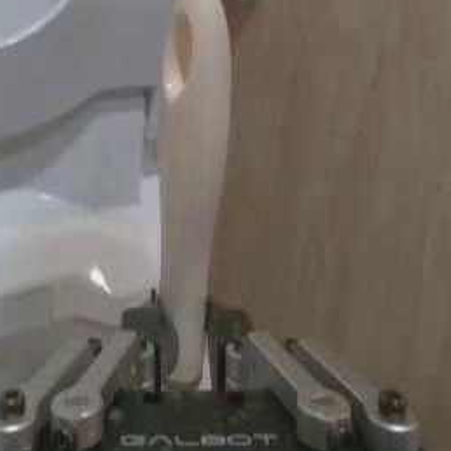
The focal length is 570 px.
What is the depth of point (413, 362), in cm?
69.9
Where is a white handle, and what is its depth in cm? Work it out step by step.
Pixel: (198, 53)
Edges: (162, 178), (223, 182)
Apparent size = sqrt((223 - 162)^2 + (182 - 178)^2) = 61 px
Real size: about 2.1 cm
Depth = focal length * real size / apparent size = 570 * 2.1 / 61 = 19.6 cm
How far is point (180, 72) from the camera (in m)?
0.189
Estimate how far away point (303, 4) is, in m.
0.804
